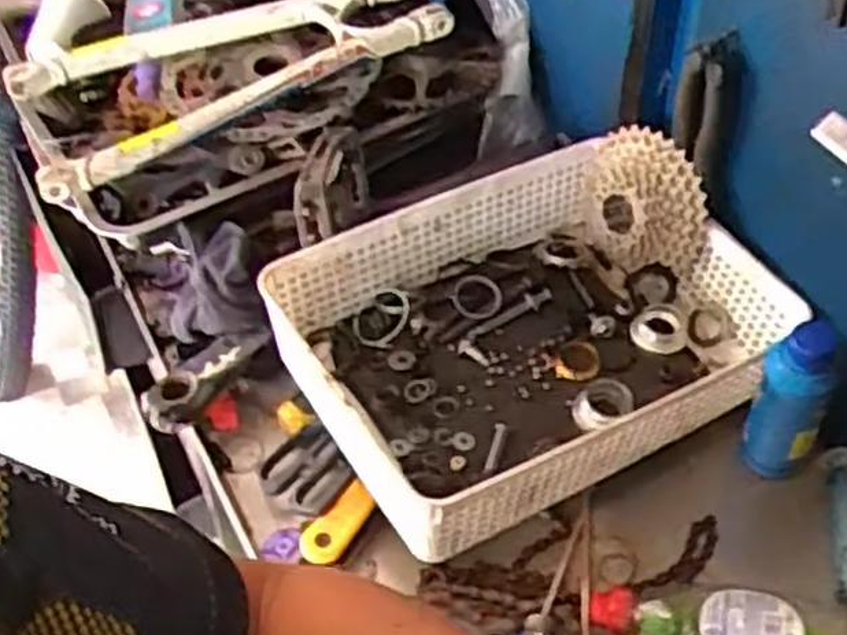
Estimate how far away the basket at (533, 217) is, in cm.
73.4
